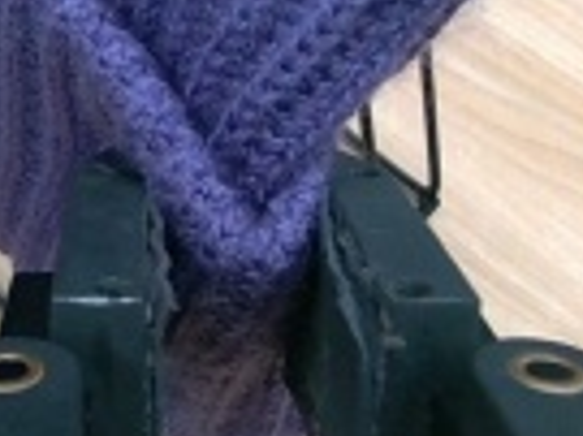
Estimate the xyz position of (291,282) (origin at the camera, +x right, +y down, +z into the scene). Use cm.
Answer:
(0.0, 0.6, 8.4)

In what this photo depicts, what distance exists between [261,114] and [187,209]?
10mm

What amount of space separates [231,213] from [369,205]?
13 mm

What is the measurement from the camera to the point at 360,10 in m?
0.076

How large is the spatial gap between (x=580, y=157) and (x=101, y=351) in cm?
29.8

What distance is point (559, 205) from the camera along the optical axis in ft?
1.085

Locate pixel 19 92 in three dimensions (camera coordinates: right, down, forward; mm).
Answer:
(-28, -13, 94)

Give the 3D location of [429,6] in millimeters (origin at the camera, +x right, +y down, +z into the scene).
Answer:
(11, -17, 77)

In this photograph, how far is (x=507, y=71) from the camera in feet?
1.161

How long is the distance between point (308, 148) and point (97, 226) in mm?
19

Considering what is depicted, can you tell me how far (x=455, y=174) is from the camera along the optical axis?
0.327 metres

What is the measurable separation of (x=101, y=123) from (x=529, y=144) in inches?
10.71

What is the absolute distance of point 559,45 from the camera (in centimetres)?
36.6

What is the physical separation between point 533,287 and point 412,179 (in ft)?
0.165

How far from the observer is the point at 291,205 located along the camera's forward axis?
83mm

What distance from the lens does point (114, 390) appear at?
6.8 centimetres

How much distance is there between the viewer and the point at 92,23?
8.3 cm

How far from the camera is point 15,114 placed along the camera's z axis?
0.319ft
